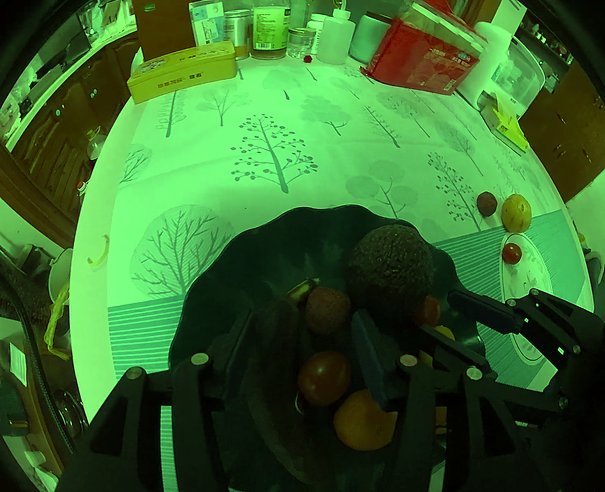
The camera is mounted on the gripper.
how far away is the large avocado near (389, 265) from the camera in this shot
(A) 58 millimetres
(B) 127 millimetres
(B)

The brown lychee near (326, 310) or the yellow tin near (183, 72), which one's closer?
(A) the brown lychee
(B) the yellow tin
(A)

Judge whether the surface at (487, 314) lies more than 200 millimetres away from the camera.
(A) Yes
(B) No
(B)

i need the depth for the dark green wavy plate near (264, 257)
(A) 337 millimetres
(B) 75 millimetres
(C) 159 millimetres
(C)

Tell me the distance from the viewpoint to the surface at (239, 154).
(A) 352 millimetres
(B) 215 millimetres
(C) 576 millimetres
(B)

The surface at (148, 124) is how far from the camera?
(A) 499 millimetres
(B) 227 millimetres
(B)

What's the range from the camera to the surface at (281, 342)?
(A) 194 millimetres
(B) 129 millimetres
(B)

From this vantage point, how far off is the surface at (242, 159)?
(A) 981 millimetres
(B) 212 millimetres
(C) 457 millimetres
(B)

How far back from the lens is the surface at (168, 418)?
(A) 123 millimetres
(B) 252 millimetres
(A)

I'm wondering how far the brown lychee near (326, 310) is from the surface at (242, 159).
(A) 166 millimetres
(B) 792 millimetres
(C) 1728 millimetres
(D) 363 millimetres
(A)

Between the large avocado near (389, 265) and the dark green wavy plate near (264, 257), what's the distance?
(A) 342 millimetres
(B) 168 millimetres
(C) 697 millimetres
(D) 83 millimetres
(D)

